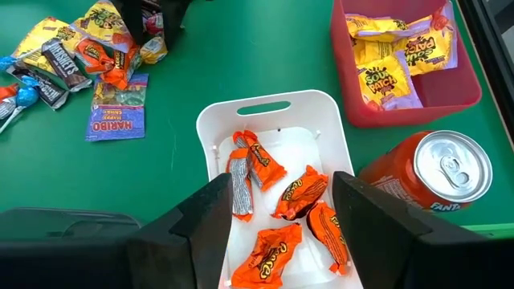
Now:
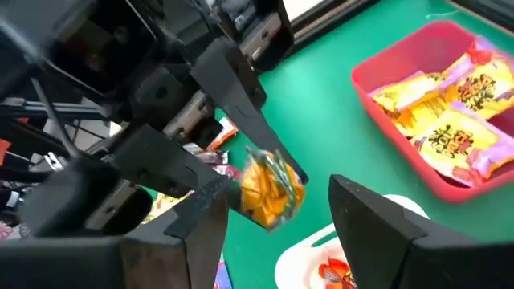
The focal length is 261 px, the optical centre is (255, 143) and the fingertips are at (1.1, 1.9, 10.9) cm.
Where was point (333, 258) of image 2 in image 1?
[249, 130]
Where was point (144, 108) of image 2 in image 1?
out of view
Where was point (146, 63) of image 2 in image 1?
out of view
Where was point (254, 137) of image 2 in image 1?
out of view
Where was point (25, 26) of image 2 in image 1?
out of view
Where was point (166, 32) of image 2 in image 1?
out of view
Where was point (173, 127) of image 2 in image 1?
out of view
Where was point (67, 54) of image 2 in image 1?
out of view
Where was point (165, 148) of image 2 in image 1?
out of view
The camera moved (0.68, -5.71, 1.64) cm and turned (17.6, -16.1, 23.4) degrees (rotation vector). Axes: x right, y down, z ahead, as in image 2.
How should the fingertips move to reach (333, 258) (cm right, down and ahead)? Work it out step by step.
Same point in image 1: (249, 130)
Lens distortion: small
With the camera's turn undone = (249, 130) rotated by (-17.6, 16.1, -23.4) degrees = (335, 199)
Shift in y = 199 − 258 = -59 px
Pixels from centre = 199 − 143 = 56 px
Depth = (focal length × move down − pixels from centre × move ahead) / shift = (261 × (-5.71) − 56 × 1.64) / (-59) = (-1490.31 − 91.84) / (-59) = -1582.15 / (-59) = 26.8 cm
Right of the camera = (x − centre x) × depth / focal length = (333 − 255) × 26.8 / 261 = 8.0 cm
Down from the camera = (y − centre y) × depth / focal length = (258 − 143) × 26.8 / 261 = 11.8 cm
Offset = (right, down, depth) − fingertips = (8.0, 11.8, 26.8) − (1.1, 1.9, 10.9) = (6.9, 9.9, 15.9) cm
Between the fingers? no
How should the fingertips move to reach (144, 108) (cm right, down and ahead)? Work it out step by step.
Same point in image 1: out of view, so can't triangulate
Estimated depth ≈ 14.3 cm
Right of the camera = (x − centre x) × depth / focal length = (144 − 255) × 14.3 / 261 = -6.1 cm
Down from the camera = (y − centre y) × depth / focal length = (108 − 143) × 14.3 / 261 = -1.9 cm
Offset = (right, down, depth) − fingertips = (-6.1, -1.9, 14.3) − (1.1, 1.9, 10.9) = (-7.2, -3.8, 3.4) cm
Between the fingers? no
